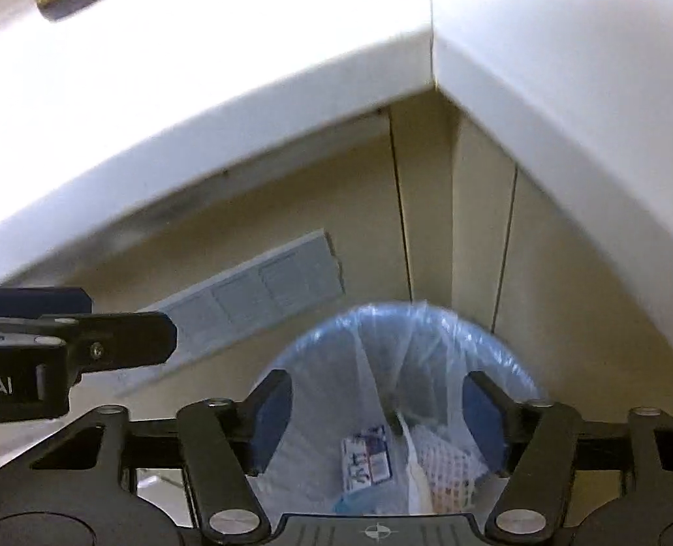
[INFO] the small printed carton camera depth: 44.8 cm.
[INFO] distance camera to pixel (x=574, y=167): 16.9 cm.
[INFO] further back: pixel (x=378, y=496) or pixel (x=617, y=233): Pixel (x=378, y=496).
